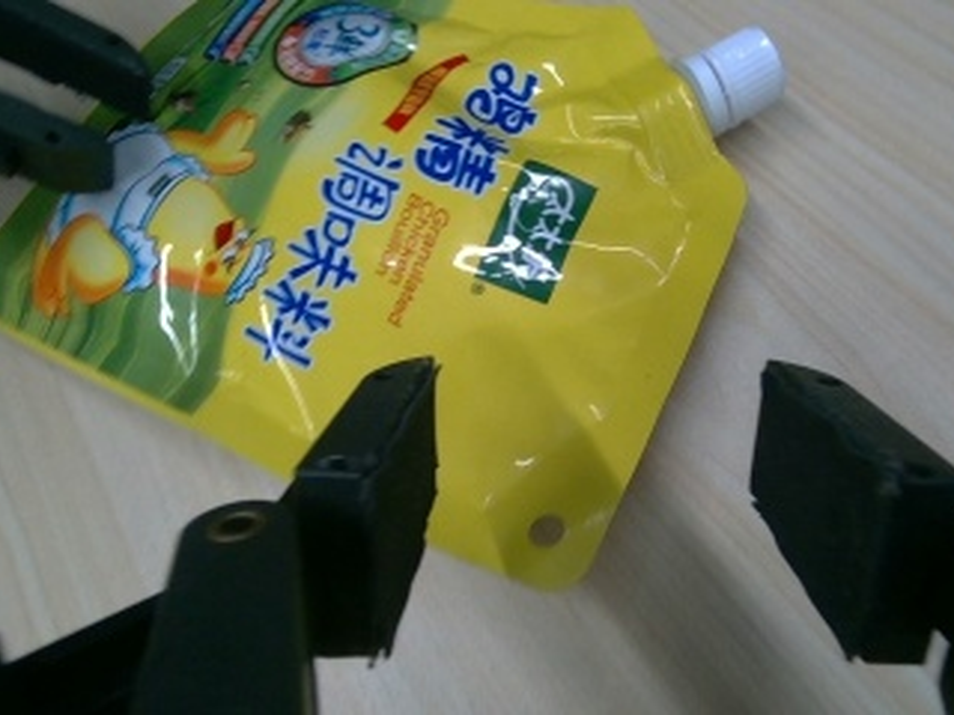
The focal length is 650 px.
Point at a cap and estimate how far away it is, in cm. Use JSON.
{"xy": [731, 72], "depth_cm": 16.2}
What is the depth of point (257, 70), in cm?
18.6
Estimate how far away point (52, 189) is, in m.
0.175
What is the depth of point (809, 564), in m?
0.085
